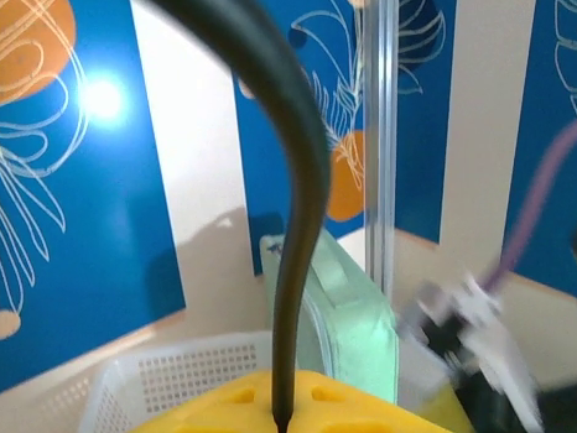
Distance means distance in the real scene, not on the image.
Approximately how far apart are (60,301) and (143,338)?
0.139 metres

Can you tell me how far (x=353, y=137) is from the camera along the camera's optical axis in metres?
0.838

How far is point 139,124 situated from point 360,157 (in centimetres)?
41.2

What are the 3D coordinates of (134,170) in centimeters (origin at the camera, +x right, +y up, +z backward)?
(-19.4, 5.8, -60.7)

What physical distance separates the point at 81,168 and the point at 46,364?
254 mm

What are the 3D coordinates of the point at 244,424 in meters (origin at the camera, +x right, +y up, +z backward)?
(-0.007, -0.031, -0.072)

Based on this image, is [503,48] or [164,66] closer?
[164,66]

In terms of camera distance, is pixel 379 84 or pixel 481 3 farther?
pixel 379 84

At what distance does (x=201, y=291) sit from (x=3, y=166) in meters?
0.325

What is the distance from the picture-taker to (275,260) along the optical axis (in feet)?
2.123

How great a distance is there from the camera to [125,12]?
54.6 centimetres

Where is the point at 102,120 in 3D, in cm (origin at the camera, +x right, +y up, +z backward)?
(-21.8, 11.2, -56.4)

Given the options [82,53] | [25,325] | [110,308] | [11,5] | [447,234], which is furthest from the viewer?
[447,234]

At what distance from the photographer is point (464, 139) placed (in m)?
0.747

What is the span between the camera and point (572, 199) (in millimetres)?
649

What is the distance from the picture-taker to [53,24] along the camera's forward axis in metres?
0.503

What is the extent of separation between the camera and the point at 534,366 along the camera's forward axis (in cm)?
77.1

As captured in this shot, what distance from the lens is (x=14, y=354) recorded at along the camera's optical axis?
22.63 inches

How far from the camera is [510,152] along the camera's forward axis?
2.282ft

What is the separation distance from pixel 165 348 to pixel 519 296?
53.7 cm

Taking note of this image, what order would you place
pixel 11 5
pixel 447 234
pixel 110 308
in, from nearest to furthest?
pixel 11 5 < pixel 110 308 < pixel 447 234

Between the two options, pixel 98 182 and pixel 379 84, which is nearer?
pixel 98 182

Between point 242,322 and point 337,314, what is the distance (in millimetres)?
309
